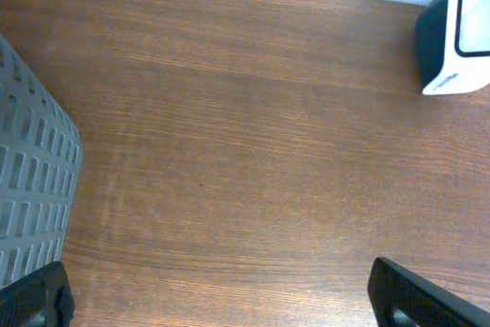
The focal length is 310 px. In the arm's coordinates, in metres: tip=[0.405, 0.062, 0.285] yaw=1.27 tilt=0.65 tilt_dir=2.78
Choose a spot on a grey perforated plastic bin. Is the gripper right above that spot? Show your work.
Grey perforated plastic bin: pixel (2, 154)
Going straight down, the gripper lands at: (210, 240)
Offset right in the image ≈ -0.149 m
Offset up in the image ≈ 0.066 m
Image right, in the arm's axes = (cos(yaw), sin(yaw)) = (cos(1.27), sin(1.27)) = (0.296, 0.955)
Image up, in the arm's axes = (-sin(yaw), cos(yaw)) = (-0.955, 0.296)
Move = offset right × image right + offset up × image up = -0.149 × (0.296, 0.955) + 0.066 × (-0.955, 0.296) = (-0.107, -0.123) m
Target = tip + move = (0.405, 0.062) + (-0.107, -0.123) = (0.298, -0.061) m
Length of the move = √((-0.107)² + (-0.123)²) = 0.163 m
Lined up (within 0.02 m)? 0.163 ≥ 0.02, so no
